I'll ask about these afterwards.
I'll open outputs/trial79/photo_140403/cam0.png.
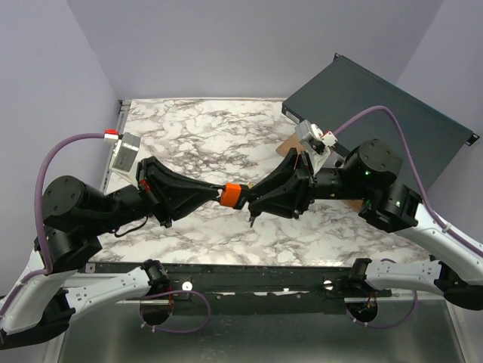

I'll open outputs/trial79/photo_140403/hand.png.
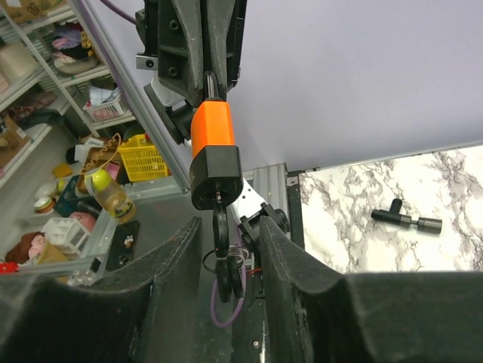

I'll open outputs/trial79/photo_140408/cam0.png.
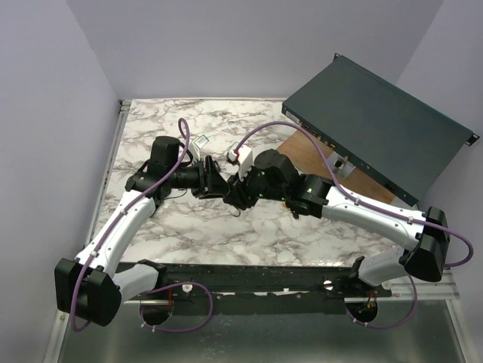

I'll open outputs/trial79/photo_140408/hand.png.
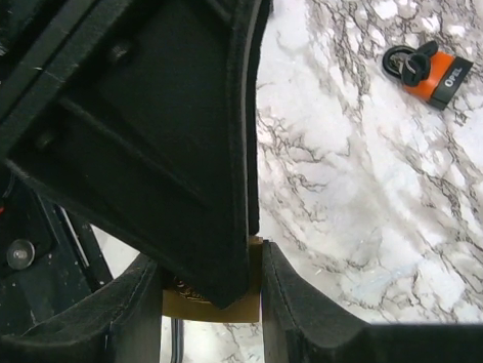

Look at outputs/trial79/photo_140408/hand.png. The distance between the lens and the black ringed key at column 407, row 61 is 35.3 cm.
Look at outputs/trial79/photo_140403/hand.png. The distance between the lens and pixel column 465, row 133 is 74.2 cm.
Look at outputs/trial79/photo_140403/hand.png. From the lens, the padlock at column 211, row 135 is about 13.2 cm away.
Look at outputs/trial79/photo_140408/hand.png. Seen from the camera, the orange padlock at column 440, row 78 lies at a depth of 35.4 cm.
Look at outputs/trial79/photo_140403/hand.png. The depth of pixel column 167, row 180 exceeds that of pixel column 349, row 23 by 36.3 cm.
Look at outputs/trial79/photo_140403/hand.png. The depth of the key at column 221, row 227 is 13.5 cm.
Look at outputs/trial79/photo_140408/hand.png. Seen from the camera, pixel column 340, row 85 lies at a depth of 39.0 cm.
